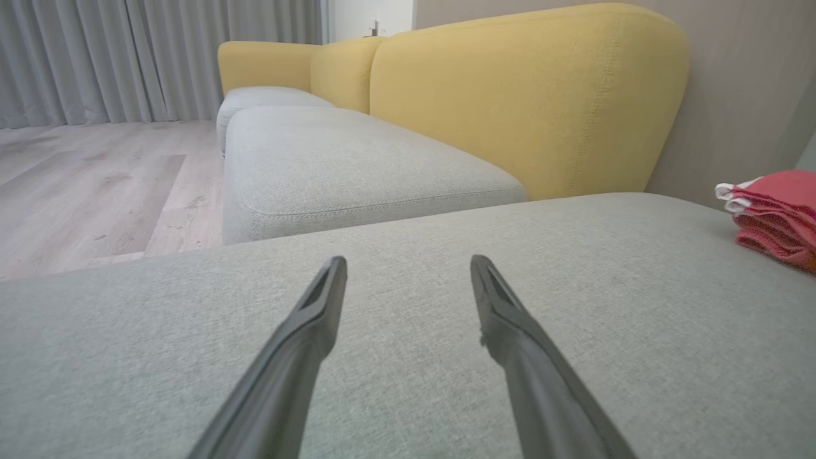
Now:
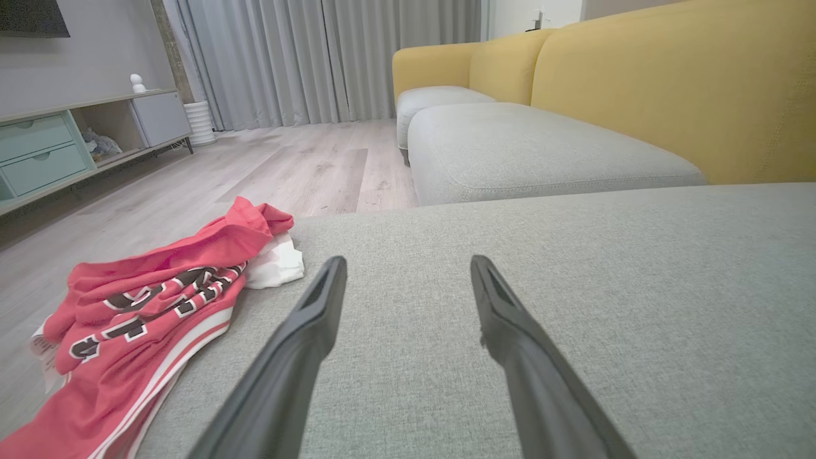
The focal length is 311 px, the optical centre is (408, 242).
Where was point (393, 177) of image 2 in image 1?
[213, 191]
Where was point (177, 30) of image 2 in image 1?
out of view
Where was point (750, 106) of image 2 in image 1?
[557, 119]
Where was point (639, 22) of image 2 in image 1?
[458, 33]
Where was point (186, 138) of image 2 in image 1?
out of view
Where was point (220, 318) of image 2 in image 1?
out of view
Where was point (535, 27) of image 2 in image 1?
[372, 34]
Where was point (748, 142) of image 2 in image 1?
[558, 155]
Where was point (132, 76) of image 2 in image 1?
out of view
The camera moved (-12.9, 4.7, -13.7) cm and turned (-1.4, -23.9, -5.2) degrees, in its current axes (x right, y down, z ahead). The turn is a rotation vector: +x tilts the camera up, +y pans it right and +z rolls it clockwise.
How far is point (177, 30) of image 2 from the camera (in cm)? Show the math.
Match in image 1: out of view, so can't triangulate
Depth by eye ≈ 294.7 cm
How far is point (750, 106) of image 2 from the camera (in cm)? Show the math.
Match in image 1: (557, 119)
Lens distortion: too large to triangulate
Depth by eye ≈ 56.7 cm
